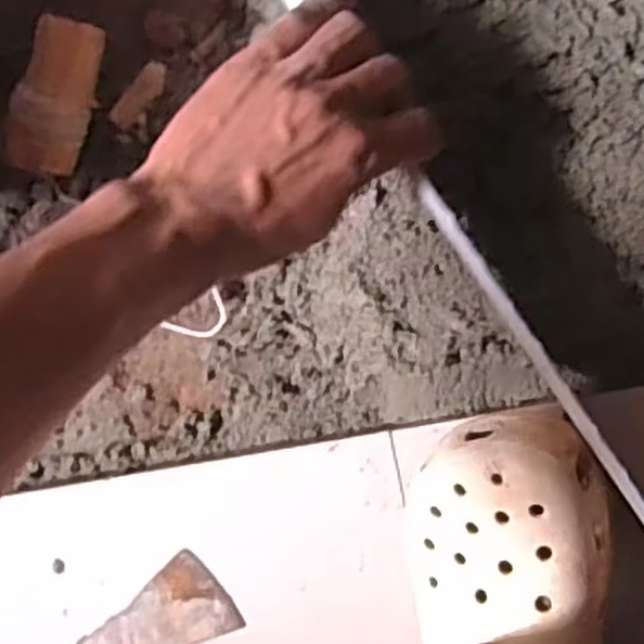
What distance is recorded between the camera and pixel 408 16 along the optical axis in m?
0.470

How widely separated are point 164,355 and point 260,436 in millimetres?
83

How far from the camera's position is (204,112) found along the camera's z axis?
14.62 inches

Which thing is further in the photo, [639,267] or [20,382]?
[639,267]

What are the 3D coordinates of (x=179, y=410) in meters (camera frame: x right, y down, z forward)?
(-0.090, 0.057, 0.565)

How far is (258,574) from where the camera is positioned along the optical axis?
52.3 cm

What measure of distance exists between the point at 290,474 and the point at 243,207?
0.686ft

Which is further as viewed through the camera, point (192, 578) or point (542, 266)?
point (192, 578)

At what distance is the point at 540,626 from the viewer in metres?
0.400

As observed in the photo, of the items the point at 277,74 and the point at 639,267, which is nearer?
the point at 277,74

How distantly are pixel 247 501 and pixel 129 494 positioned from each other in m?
0.073

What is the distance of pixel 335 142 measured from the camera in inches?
14.31

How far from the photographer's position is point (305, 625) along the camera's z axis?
1.701ft

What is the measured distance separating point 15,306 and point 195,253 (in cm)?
7.7

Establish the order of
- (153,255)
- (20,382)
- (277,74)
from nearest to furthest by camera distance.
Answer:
(20,382) < (153,255) < (277,74)

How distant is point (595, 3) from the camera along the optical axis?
0.444m

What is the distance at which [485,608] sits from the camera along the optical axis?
42.3 centimetres

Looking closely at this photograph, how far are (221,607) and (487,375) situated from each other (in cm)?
21.3

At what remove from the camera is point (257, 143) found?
0.357 meters

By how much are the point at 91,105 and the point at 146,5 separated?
0.228 feet

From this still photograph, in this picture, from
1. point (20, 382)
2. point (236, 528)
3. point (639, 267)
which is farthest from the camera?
point (236, 528)

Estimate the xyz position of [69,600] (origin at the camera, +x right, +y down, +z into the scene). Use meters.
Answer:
(-0.153, 0.171, 0.549)

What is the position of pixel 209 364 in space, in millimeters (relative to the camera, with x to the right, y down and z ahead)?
(-69, 27, 551)
